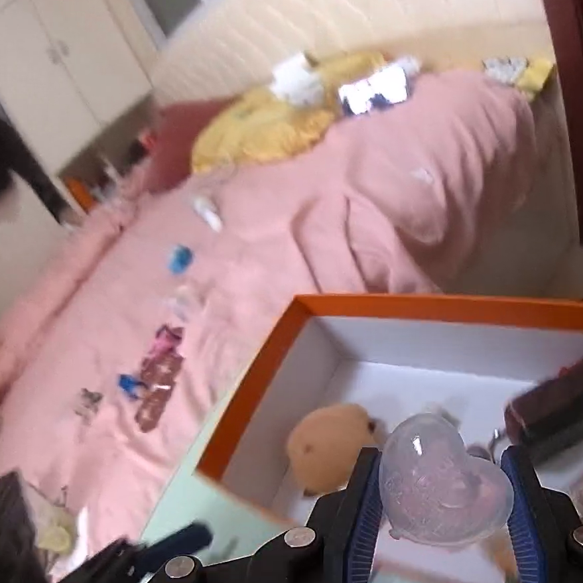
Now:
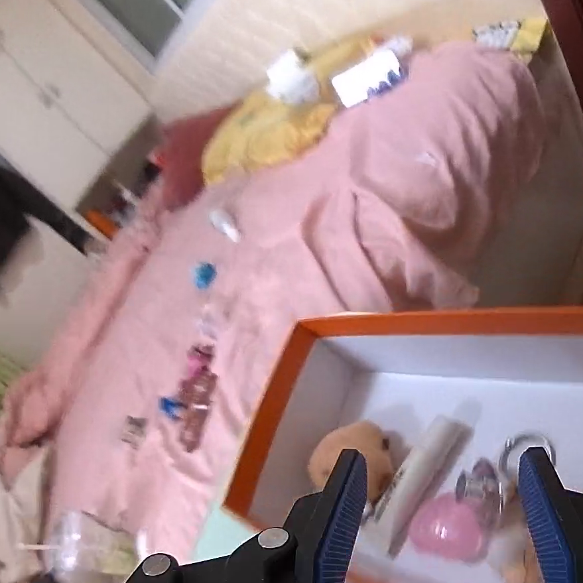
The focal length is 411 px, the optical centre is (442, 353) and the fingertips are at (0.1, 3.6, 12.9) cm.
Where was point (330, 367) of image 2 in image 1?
[318, 348]
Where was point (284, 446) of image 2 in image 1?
[261, 424]
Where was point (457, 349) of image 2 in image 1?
[454, 338]
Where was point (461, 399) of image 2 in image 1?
[447, 391]
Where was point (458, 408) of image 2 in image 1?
[445, 399]
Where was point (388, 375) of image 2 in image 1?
[373, 364]
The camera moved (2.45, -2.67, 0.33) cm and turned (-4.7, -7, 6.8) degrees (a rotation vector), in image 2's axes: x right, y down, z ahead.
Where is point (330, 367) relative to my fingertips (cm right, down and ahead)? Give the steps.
In image 1: (318, 348)
Lens distortion: small
With the camera's turn undone = (318, 348) rotated by (4.7, 7, -6.8) degrees = (369, 326)
Shift in y = 326 - 367 = -41 px
Pixels from centre = 326 - 353 = -27 px
Depth = (focal length · move down - pixels from centre · move ahead) / shift = (411 · (-2.67) - (-27) · 0.33) / (-41) = (-1097.37 - (-8.91)) / (-41) = -1088.46 / (-41) = 26.5 cm
Right of the camera ≈ -7.4 cm
Down from the camera ≈ 0.9 cm
From the fingertips = (right, down, depth) - fingertips = (-7.4, 0.9, 26.5) - (0.1, 3.6, 12.9) = (-7.5, -2.7, 13.6) cm
Would closing now pinch that exact spot? no
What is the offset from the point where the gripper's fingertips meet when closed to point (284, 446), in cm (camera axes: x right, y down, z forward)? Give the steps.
In image 1: (261, 424)
Lens distortion: large, but it mostly cancels out here
With the camera's turn undone = (261, 424) rotated by (4.7, 7, -6.8) degrees = (327, 404)
Shift in x = 327 - 284 = 43 px
Pixels from centre = 327 - 442 = -115 px
Depth = (focal length · move right - pixels from centre · move ahead) / shift = (411 · 2.45 - (-115) · 0.33) / 43 = (1006.95 - (-37.95)) / 43 = 1044.9 / 43 = 24.3 cm
Right of the camera ≈ -10.1 cm
Down from the camera ≈ 5.9 cm
From the fingertips = (right, down, depth) - fingertips = (-10.1, 5.9, 24.3) - (0.1, 3.6, 12.9) = (-10.2, 2.3, 11.4) cm
Would closing now pinch that exact spot? no
